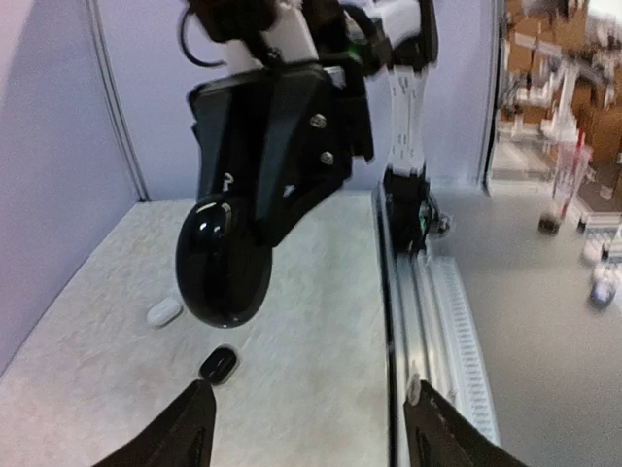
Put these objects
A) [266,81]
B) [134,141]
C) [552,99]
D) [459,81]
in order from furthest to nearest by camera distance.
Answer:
[552,99] → [134,141] → [459,81] → [266,81]

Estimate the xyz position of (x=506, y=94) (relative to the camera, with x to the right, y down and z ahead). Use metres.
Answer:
(0.487, -0.329, 0.668)

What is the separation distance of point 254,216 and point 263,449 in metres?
0.361

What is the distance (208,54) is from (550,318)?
92.5 centimetres

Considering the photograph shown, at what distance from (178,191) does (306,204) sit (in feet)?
3.037

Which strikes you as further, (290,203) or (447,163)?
(447,163)

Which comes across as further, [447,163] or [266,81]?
[447,163]

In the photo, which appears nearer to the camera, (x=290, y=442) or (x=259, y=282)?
(x=259, y=282)

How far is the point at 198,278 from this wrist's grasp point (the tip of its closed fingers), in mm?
51

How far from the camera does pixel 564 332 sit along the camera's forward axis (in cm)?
41.3

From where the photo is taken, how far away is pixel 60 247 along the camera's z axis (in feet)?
2.108

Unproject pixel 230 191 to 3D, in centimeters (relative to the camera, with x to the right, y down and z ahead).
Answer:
(-2.9, -1.4, 12.0)

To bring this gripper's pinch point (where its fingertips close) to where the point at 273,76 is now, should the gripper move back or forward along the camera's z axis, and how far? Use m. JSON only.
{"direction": "forward", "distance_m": 0.053}

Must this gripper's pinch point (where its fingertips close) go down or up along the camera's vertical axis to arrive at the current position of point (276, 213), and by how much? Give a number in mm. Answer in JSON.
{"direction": "up", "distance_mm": 58}

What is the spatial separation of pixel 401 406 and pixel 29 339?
2.339 ft

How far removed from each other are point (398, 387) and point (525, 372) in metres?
0.193

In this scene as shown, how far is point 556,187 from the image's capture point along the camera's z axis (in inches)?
24.60

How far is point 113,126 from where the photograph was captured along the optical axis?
2.736 ft

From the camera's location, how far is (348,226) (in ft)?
2.358

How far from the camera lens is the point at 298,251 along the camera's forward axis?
0.666m

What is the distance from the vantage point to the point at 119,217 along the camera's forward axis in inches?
34.54

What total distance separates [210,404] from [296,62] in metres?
0.150

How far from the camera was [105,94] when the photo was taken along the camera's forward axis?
0.781 meters

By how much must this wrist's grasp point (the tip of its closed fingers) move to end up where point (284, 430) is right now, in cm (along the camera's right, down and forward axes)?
(-3.1, 20.2, 27.3)

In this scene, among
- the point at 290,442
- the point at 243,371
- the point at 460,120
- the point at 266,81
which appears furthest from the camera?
the point at 460,120

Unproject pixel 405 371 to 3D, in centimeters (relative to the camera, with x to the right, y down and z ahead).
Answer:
(13.6, 19.8, 41.9)

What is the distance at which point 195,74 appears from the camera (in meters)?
0.758
